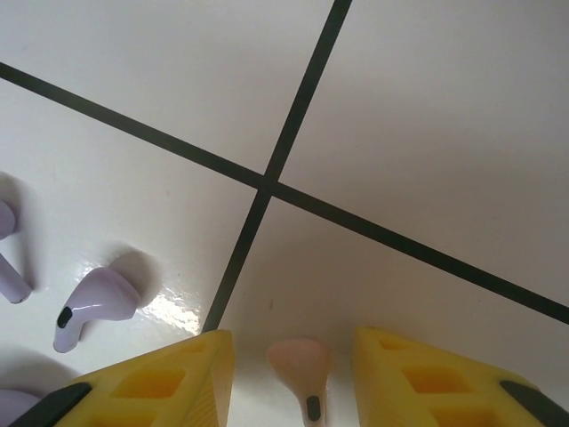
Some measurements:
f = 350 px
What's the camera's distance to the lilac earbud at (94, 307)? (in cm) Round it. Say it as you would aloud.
nine centimetres

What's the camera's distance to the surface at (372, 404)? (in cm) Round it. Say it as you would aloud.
seven centimetres

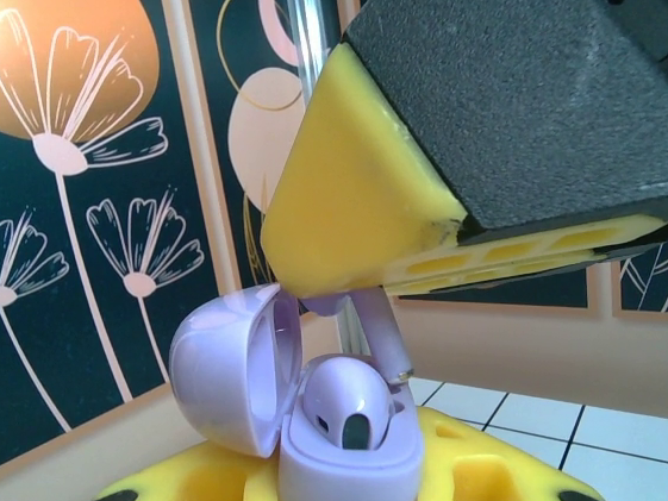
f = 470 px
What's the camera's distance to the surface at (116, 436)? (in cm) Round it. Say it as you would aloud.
fifty-five centimetres

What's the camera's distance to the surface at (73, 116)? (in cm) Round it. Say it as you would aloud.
fifty-three centimetres

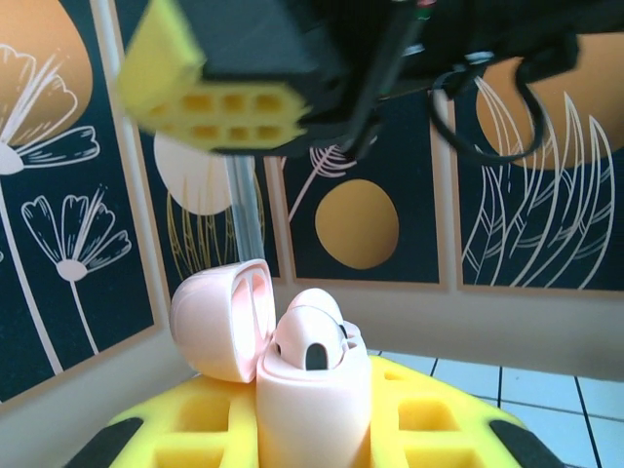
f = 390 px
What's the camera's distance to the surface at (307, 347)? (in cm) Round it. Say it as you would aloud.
six centimetres

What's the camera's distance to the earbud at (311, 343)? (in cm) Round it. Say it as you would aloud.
six centimetres

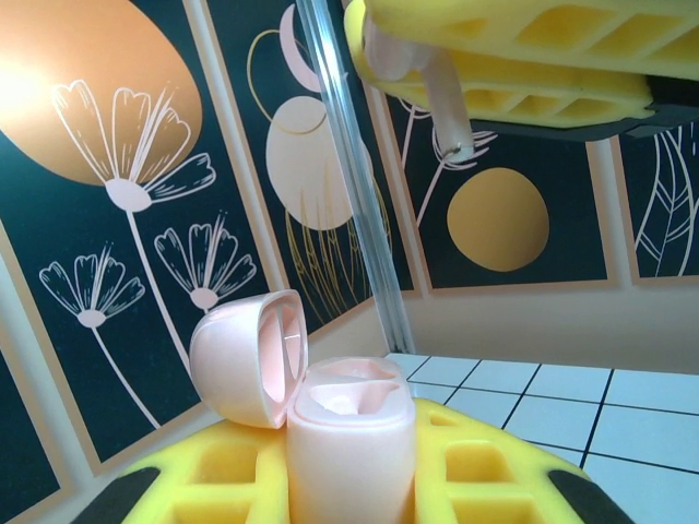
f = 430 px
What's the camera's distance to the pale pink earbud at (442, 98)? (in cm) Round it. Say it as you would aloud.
seven centimetres

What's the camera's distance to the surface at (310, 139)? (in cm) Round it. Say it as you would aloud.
eighty-one centimetres

